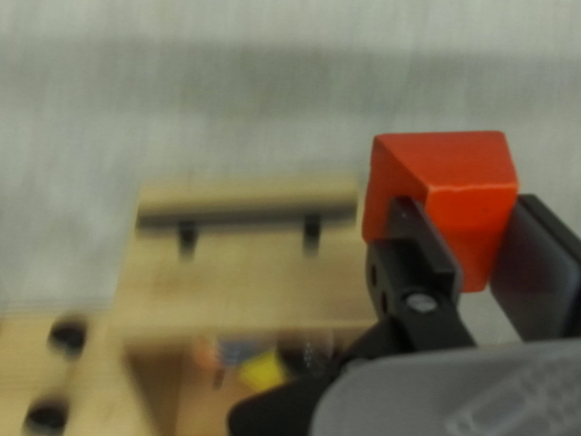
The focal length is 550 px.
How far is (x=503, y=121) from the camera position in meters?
0.373

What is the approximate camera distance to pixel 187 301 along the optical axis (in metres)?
0.306

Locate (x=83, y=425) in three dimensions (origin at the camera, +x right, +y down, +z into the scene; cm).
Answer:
(-15.8, 15.8, 41.0)

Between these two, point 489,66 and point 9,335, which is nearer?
point 489,66

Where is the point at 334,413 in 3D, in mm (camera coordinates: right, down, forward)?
(6, 27, 76)

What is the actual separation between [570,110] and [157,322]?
29.5cm

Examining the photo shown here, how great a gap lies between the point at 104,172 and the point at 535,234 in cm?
32.7

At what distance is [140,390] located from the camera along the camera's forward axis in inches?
12.97

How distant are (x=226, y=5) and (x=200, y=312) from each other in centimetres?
17.2

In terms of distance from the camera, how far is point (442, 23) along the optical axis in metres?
0.320

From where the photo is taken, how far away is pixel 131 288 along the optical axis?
31.3cm

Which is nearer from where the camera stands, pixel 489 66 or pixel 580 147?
pixel 489 66

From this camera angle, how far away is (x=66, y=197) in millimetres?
413

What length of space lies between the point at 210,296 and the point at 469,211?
0.191m

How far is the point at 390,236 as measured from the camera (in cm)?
16.4

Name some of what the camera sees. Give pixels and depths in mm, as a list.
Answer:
- red block (469,174): 150 mm

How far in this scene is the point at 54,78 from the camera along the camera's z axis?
33.8 cm

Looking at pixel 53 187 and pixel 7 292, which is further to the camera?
pixel 7 292
